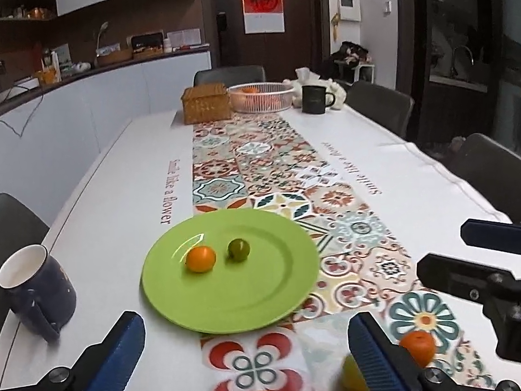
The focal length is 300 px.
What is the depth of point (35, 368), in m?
0.256
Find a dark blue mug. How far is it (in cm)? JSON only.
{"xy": [39, 290], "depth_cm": 26.7}
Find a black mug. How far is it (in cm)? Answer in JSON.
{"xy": [315, 96], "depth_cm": 90.6}
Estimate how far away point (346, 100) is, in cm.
103.8
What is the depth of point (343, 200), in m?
0.488
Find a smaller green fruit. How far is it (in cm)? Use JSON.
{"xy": [237, 249], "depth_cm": 36.9}
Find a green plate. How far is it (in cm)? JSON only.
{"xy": [243, 296], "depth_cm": 33.2}
